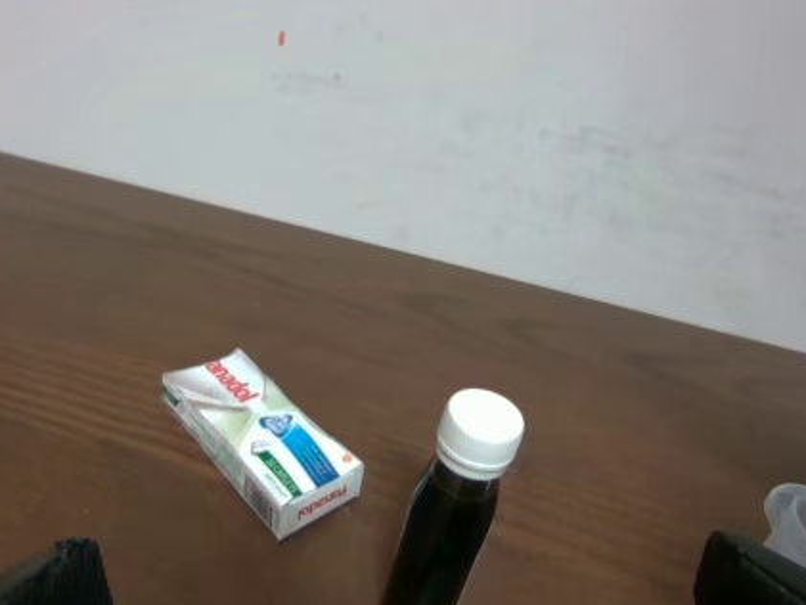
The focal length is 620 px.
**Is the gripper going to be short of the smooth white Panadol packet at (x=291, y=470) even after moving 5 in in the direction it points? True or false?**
true

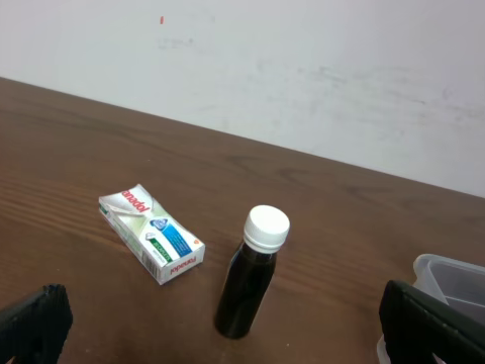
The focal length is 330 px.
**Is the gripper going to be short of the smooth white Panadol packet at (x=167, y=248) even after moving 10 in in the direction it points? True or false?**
false

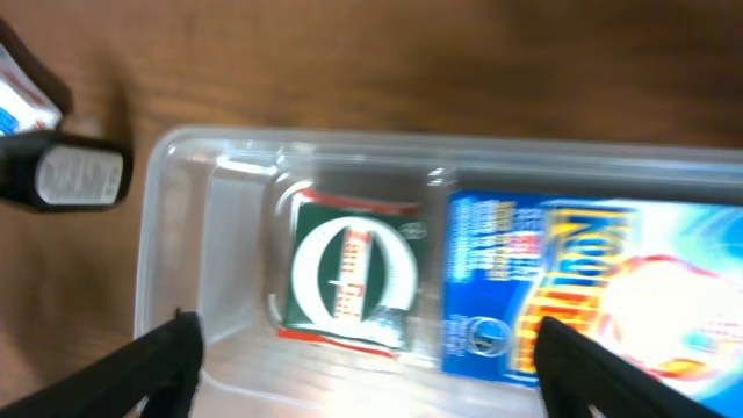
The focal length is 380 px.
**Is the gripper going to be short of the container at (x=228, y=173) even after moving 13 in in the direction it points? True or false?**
false

